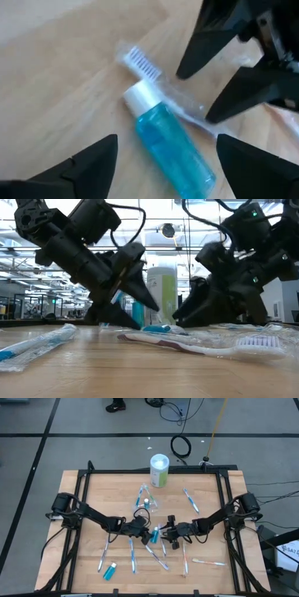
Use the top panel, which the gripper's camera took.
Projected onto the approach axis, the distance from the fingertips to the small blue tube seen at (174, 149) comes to 1.4 centimeters.
